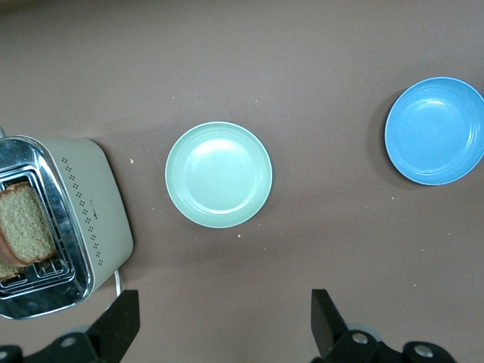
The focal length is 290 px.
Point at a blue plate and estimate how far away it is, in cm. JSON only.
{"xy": [436, 131], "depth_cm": 55.0}
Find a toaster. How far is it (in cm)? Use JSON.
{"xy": [87, 219], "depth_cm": 42.9}
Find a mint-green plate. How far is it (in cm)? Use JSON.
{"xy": [218, 174], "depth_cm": 56.3}
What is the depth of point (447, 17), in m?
0.534
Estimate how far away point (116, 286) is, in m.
0.592
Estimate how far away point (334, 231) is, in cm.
58.7
